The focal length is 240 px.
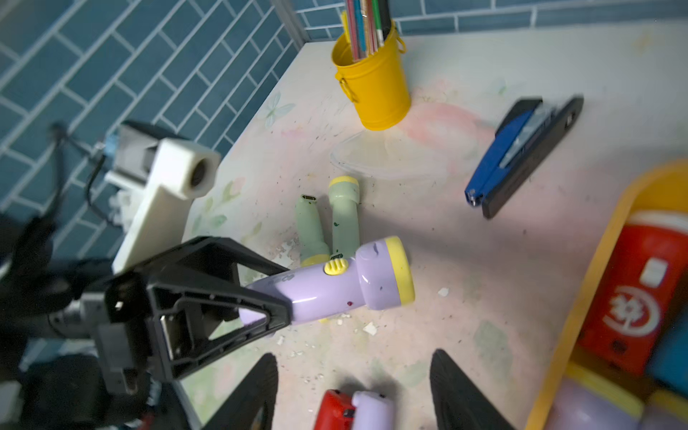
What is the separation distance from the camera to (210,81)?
581 mm

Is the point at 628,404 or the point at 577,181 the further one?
the point at 577,181

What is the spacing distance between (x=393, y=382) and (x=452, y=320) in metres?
0.09

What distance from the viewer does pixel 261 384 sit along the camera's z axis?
0.08 metres

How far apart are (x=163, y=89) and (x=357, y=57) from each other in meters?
0.45

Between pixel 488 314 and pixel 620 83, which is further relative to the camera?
pixel 620 83

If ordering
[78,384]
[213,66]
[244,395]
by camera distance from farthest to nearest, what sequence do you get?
[213,66], [78,384], [244,395]

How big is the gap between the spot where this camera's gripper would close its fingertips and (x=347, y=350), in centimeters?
22.3

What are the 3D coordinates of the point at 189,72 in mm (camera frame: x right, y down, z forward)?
(-358, -316, 545)

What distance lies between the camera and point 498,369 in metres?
0.23

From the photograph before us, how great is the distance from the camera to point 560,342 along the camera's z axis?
0.17 m

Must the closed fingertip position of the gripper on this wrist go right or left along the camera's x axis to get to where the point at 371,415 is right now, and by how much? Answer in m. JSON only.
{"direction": "right", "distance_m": 0.022}

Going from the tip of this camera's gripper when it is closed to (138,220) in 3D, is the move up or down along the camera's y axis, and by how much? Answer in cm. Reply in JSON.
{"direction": "up", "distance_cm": 5.2}

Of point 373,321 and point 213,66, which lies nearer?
point 373,321

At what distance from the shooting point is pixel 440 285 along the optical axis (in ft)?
0.92

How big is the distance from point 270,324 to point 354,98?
32.8 cm

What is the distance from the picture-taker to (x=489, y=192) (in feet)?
0.87

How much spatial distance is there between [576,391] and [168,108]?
0.76 m

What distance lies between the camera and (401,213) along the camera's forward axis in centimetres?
33.7

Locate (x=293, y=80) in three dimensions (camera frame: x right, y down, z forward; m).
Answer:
(-0.139, -0.343, 0.623)

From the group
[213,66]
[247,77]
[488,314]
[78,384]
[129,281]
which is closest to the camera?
[129,281]

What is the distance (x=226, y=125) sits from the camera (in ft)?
2.11

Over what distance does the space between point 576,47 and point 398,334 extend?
42.8 centimetres

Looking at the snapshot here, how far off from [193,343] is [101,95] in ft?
1.85

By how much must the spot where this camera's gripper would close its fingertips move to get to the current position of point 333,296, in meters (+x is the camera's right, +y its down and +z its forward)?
(-0.010, -0.005, 0.064)

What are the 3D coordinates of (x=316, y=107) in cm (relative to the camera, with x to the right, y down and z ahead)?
(-6.8, -23.4, 52.8)

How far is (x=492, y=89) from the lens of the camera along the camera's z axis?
35.5cm
